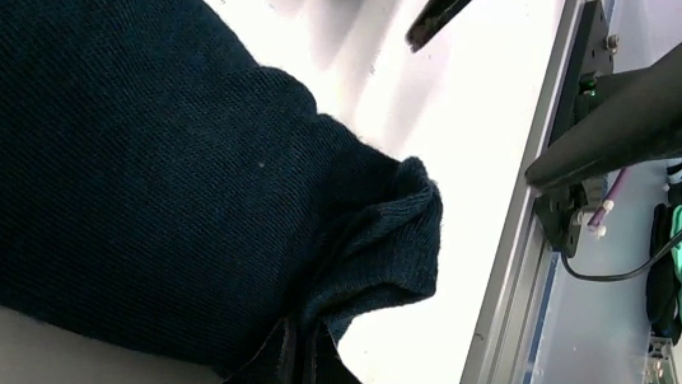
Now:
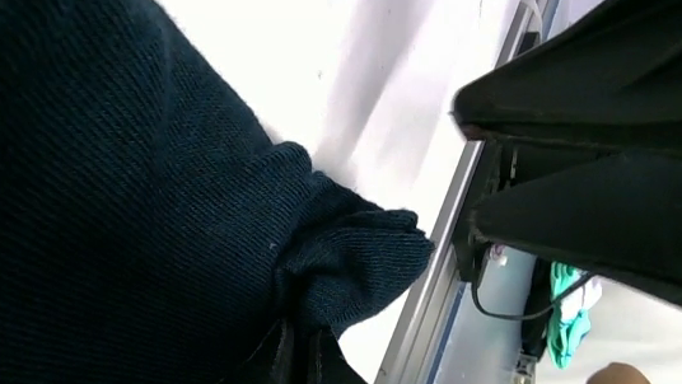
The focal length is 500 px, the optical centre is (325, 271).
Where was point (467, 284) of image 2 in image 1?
[558, 253]
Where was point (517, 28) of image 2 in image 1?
[574, 1]
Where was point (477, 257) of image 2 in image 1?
[564, 223]
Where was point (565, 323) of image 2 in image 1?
out of view
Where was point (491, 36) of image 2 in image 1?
[544, 14]
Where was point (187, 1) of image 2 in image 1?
[263, 34]
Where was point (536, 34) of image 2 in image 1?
[596, 3]
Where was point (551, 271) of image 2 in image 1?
[670, 243]
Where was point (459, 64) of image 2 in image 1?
[511, 45]
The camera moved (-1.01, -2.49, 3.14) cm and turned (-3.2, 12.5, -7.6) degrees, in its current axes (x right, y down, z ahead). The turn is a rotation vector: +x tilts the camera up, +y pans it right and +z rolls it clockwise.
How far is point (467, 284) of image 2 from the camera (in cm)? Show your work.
In image 1: (558, 253)
Lens distortion: small
Without the rotation = (558, 253) rotated by (3.2, -12.5, 7.6) degrees = (438, 249)
Disparity in y = 249 - 284 = -35 px
Pixels from centre = 249 - 271 = -22 px
Depth = (focal length × move down - pixels from centre × move ahead) / disparity = (500 × (-2.49) - (-22) × 3.14) / (-35) = (-1245 - (-69.08)) / (-35) = -1175.92 / (-35) = 33.6 cm
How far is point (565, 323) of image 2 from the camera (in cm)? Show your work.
In image 1: out of view, so can't triangulate
Depth ≈ 69.1 cm
